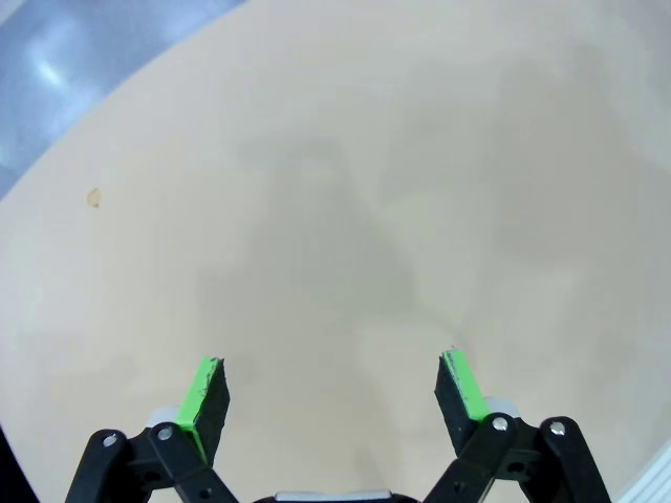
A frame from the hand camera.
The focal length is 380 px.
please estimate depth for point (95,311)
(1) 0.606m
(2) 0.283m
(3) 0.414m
(2)
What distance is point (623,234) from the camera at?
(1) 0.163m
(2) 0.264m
(2)
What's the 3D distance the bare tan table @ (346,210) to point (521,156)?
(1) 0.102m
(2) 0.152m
(2)
